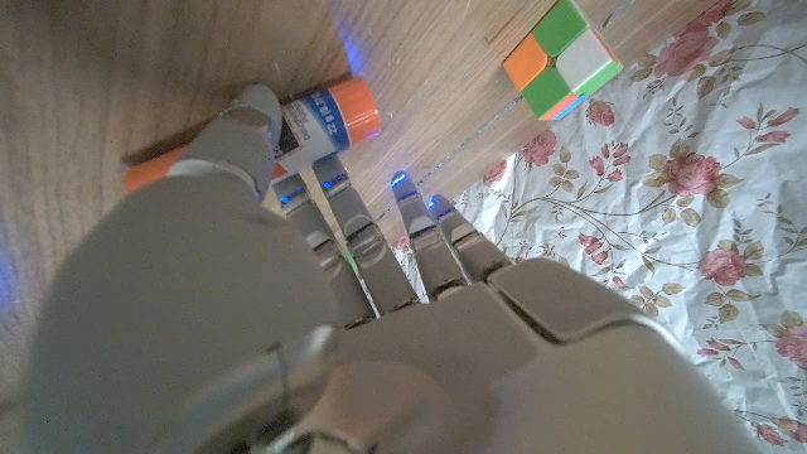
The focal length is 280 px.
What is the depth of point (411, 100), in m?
0.190
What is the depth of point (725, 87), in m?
0.367
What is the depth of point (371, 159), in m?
0.234
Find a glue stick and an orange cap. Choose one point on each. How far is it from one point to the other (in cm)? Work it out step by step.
Glue stick: pixel (332, 120), depth ≈ 12.7 cm
Orange cap: pixel (351, 92), depth ≈ 12.9 cm
Difference across the image ≈ 1.5 cm
Depth difference = 12.9 - 12.7 = 0.2 cm
Straight-line distance = √(difference across the image² + depth difference²) = √(1.5² + 0.2²) = 1.5 cm
